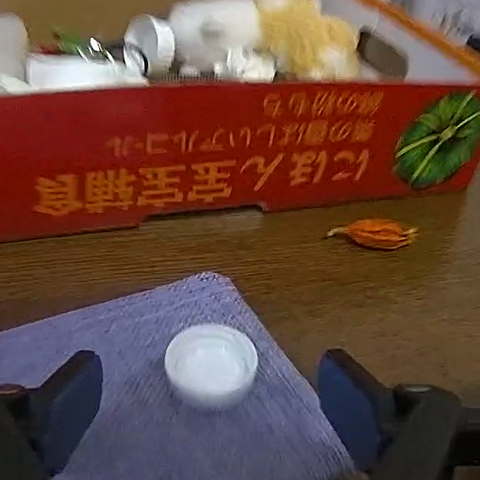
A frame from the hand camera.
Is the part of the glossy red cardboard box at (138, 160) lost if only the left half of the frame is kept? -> no
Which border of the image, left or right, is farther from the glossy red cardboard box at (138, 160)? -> right
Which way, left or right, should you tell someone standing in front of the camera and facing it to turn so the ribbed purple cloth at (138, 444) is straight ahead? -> right
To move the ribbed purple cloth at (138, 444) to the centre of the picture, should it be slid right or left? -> right
